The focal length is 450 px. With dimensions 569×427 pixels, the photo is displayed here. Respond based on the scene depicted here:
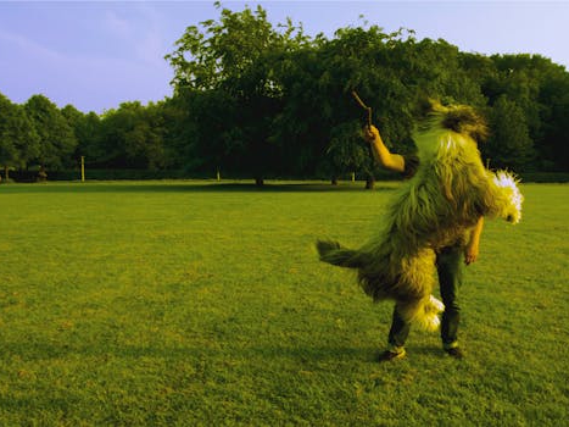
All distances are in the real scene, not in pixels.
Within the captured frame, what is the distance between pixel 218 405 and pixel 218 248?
6937 mm

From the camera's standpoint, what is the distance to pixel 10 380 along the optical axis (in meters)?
4.09

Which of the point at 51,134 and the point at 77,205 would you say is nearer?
the point at 77,205

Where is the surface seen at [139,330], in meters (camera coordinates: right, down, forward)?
(-1.65, 1.33, 5.28)

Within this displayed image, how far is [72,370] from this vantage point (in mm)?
4272

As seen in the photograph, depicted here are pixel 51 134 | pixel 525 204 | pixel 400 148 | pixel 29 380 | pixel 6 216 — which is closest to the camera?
pixel 29 380

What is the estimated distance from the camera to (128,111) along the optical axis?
78668mm

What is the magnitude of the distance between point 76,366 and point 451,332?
3.60 metres

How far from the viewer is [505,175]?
4.14m

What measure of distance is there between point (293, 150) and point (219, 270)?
29739mm

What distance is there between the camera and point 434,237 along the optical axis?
386 centimetres

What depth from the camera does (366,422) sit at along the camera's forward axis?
3.30 metres

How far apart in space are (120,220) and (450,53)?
3355 centimetres

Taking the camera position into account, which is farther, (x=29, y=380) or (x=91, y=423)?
(x=29, y=380)

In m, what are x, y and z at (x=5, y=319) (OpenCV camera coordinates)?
(-3.38, 1.28, 5.69)

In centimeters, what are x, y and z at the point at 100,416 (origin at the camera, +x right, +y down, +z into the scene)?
(-138, 152, 348)

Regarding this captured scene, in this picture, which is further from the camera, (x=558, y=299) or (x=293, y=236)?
(x=293, y=236)

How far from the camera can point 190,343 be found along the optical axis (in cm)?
486

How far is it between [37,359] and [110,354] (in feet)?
2.18

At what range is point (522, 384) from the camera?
12.4 feet

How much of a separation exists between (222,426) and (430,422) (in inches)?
59.8

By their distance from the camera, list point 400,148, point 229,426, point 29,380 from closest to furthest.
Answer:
point 229,426, point 29,380, point 400,148

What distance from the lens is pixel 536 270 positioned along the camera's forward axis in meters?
7.98
